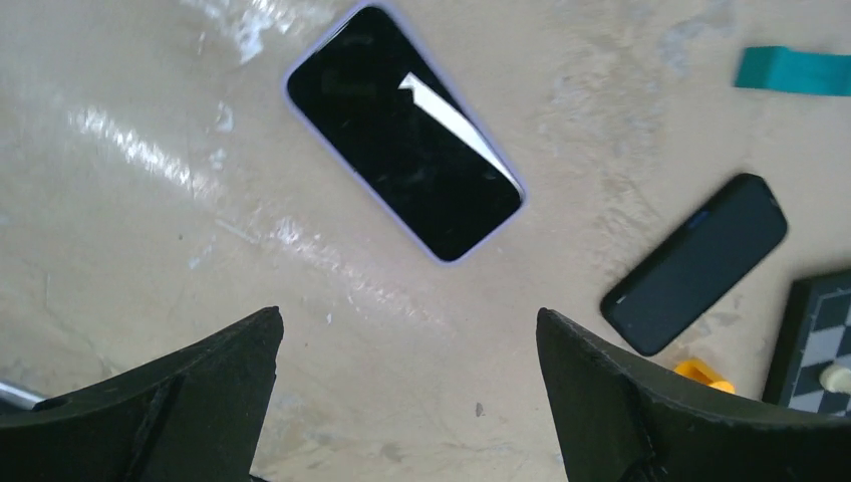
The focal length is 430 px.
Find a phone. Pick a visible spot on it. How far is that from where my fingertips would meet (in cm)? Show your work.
Where the fingertips would meet: at (408, 315), depth ≈ 14.8 cm
Phone: at (731, 233), depth ≈ 31.9 cm
Forward = object depth - fingertip depth = 31.9 - 14.8 = 17.1 cm
Right of the fingertips ≈ 23.1 cm
Down from the fingertips ≈ -3.3 cm
Total distance = sqrt(forward^2 + right^2 + down^2) = sqrt(17.1^2 + 23.1^2 + (-3.3)^2) = 28.9 cm
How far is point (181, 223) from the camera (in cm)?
24.7
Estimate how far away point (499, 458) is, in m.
0.372
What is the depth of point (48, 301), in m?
0.248
